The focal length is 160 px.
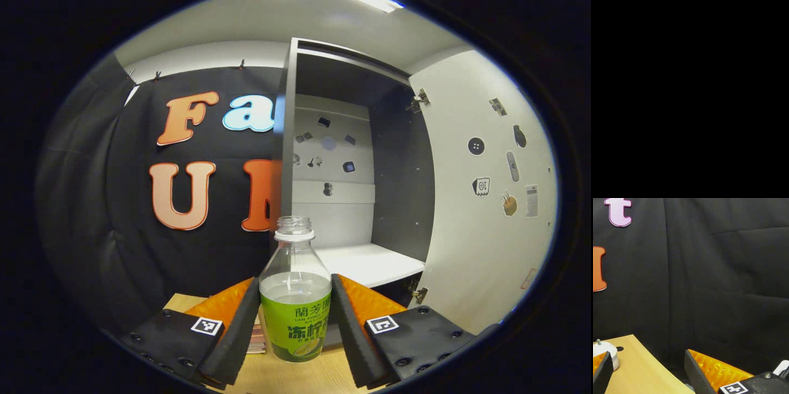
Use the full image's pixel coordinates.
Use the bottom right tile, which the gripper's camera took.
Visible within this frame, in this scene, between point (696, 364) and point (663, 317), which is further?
point (663, 317)

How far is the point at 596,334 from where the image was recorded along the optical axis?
3.101ft

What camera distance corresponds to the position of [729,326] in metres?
0.94

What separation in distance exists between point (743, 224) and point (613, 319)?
1149 millimetres

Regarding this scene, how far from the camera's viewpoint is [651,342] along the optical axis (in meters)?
1.29

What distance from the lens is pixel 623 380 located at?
553 mm

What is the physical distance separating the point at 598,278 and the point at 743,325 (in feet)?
3.27

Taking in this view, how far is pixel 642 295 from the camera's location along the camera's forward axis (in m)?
1.15

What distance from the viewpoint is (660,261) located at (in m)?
1.21

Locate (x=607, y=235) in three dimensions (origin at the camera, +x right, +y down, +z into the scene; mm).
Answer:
(-565, -488, 872)

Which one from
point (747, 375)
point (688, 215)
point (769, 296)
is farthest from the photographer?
point (688, 215)

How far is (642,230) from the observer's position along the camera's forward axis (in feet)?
3.44

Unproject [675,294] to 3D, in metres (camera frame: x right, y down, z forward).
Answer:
(-0.125, -0.018, 1.259)

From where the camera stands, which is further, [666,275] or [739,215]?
[666,275]

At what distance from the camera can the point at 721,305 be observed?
97.2cm

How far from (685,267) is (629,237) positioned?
1.630 ft

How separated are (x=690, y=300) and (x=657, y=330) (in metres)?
0.45
